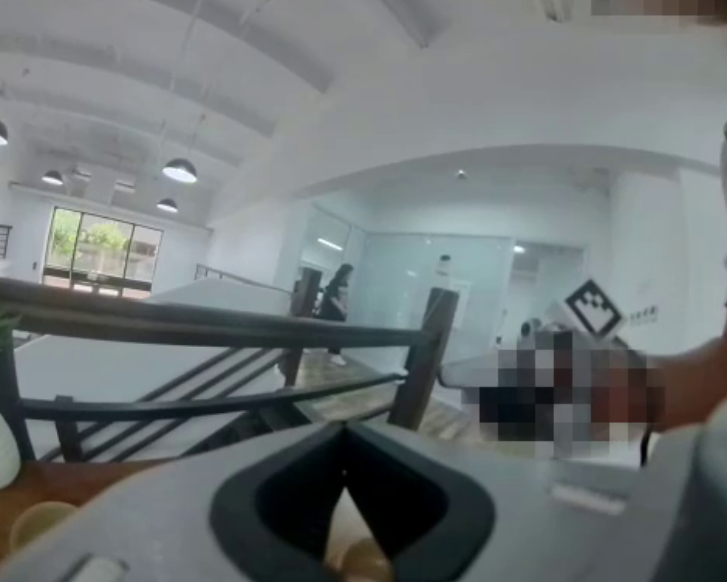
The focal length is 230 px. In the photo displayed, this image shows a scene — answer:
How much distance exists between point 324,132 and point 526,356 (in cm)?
295.4

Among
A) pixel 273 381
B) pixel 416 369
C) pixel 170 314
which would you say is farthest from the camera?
pixel 273 381

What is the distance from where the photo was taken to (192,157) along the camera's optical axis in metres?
3.918

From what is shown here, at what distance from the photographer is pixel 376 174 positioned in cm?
191.2

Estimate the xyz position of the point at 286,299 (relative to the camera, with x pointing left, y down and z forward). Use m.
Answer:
(0.771, 0.082, 2.268)

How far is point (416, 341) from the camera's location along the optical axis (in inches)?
46.48

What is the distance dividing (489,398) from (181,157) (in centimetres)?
628.3

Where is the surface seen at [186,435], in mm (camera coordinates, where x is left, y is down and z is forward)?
(1539, 1282, 1489)

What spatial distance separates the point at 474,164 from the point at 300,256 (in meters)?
2.600

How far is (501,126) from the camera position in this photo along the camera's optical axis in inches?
46.33

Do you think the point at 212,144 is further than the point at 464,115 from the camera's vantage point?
Yes

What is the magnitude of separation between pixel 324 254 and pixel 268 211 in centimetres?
119.0

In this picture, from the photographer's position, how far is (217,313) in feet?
1.434

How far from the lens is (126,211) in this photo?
3894 millimetres

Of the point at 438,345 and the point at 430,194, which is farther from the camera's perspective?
the point at 430,194

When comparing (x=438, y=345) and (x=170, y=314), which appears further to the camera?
(x=438, y=345)

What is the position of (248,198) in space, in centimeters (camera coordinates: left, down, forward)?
(194.3, -161.7, 358.1)

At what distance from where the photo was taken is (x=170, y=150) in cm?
358.5

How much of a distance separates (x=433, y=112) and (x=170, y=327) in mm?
2028

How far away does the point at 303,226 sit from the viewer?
10.906 ft

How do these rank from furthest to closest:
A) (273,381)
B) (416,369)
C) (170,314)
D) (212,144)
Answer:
1. (212,144)
2. (273,381)
3. (416,369)
4. (170,314)

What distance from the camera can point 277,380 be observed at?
85.98 inches

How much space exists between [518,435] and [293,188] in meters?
2.932
